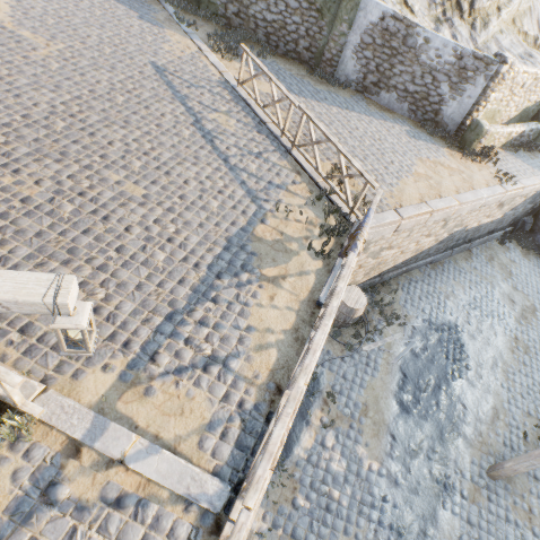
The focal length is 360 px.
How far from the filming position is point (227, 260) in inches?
291

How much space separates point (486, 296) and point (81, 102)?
1504 cm

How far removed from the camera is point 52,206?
7.21 metres

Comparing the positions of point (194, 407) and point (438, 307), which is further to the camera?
point (438, 307)

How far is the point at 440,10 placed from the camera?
17209 mm

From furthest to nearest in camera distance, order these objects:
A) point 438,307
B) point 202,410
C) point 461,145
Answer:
1. point 461,145
2. point 438,307
3. point 202,410

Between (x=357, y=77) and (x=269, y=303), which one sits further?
(x=357, y=77)

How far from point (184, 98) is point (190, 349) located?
8231mm

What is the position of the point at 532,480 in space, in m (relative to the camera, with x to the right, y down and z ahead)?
(7.28, 5.84, 9.27)

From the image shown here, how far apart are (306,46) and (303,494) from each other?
15.8 meters

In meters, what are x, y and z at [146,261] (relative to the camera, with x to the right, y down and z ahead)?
(-2.25, -0.14, 6.89)

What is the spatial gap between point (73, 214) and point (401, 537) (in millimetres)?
9693

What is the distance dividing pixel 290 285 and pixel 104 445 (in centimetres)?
413

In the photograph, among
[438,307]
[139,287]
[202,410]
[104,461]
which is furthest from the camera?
[438,307]

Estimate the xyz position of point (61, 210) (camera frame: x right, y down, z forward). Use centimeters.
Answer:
(-388, -110, 719)

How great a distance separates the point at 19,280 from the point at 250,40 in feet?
52.7

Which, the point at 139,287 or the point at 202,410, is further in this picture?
the point at 139,287

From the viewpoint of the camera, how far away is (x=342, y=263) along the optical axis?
7.76m

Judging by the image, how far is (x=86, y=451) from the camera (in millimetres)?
4736

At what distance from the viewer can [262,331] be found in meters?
6.49

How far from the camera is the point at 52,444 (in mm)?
4709

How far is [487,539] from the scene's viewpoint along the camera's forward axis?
8.06 metres

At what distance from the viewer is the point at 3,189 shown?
7197 millimetres
